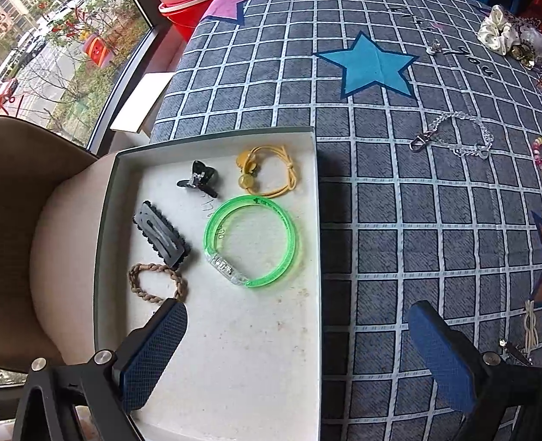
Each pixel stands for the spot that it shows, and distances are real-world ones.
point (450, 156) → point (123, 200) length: 34.6 cm
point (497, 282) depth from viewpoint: 17.5 cm
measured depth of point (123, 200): 25.9 cm
